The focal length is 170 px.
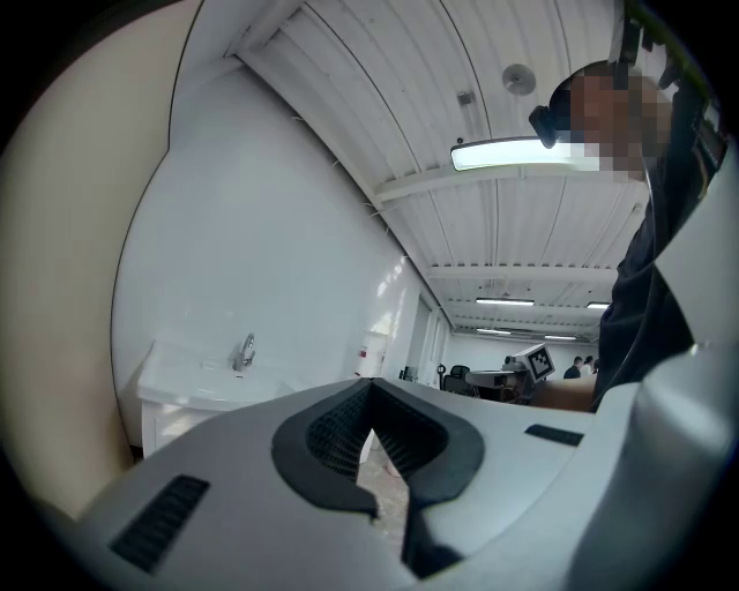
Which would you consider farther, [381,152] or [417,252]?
[417,252]

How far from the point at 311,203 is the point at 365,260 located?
890 millimetres

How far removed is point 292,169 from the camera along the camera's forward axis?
119.0 centimetres

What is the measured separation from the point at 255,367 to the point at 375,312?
151.8 centimetres

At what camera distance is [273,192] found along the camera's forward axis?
1092 mm

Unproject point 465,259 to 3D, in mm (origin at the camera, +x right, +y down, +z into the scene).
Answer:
(1664, -638, 2751)

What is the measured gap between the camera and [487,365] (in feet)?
12.861

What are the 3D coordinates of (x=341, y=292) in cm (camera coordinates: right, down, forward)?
(-27.7, -3.6, 173.6)

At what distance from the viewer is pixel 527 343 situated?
3.615 meters

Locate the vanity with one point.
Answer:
[191,389]

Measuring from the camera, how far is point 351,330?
1882mm

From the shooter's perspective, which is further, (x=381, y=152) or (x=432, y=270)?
(x=432, y=270)

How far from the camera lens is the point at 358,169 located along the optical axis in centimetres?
155.6

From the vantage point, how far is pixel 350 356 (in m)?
1.877

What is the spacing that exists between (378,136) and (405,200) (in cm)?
83.7

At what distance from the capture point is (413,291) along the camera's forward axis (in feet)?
10.752

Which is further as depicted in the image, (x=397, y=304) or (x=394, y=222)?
(x=397, y=304)

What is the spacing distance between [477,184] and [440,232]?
92.7 cm
